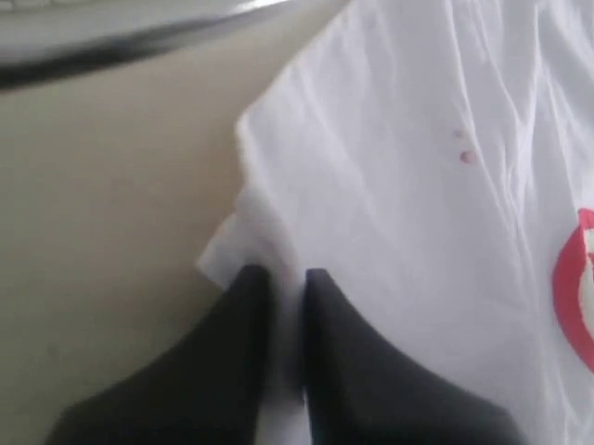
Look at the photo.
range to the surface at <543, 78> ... 233 millimeters
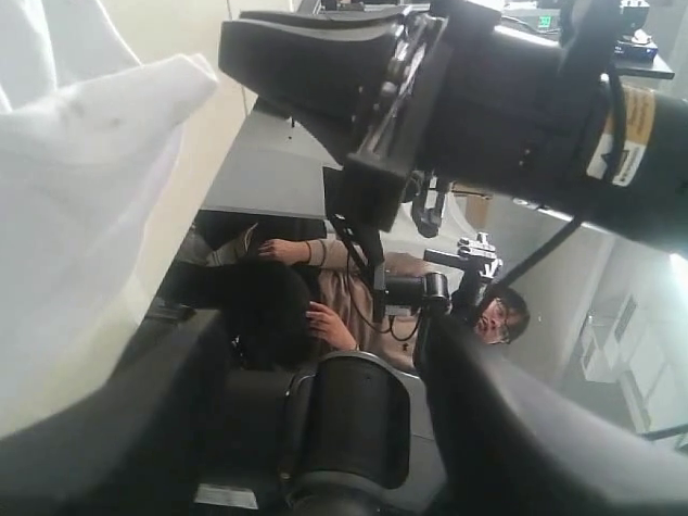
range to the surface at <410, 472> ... 338 millimeters
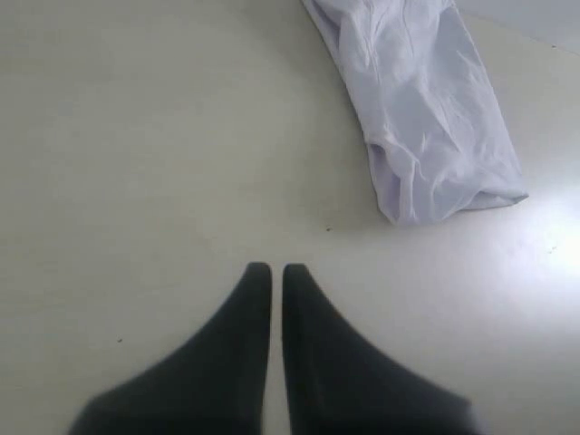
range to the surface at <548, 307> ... 471 millimeters
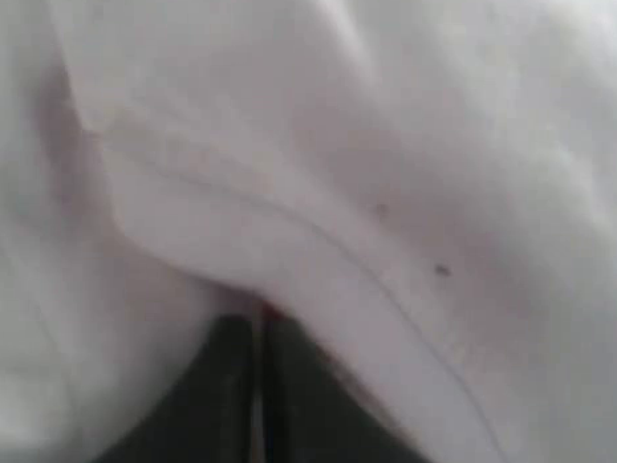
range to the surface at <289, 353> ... 101 millimeters
